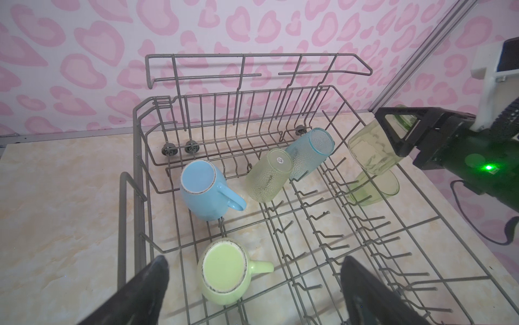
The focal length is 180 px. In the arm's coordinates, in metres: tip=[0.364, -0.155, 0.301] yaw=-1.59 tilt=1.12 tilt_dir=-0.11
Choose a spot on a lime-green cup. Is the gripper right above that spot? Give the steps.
Lime-green cup: at (226, 269)
Where the gripper would land: (225, 291)
Gap right in the picture ≈ 0.000 m
Gap up in the picture ≈ 0.022 m
Picture right, in the arm's axes = (cos(yaw), sin(yaw)) = (cos(-1.59), sin(-1.59)) = (-0.019, -1.000)
Picture up, in the arm's axes = (-sin(yaw), cos(yaw)) = (1.000, -0.019)
Move = gap right × picture right + gap up × picture up = 0.000 × (-0.019, -1.000) + 0.022 × (1.000, -0.019) = (0.022, 0.000) m
New position = tip + move = (0.364, -0.155) + (0.022, 0.000) = (0.386, -0.155) m
Length of the move = √(0.022² + 0.000²) = 0.022 m
Lined up (within 0.02 m)? 0.022 ≥ 0.02, so no
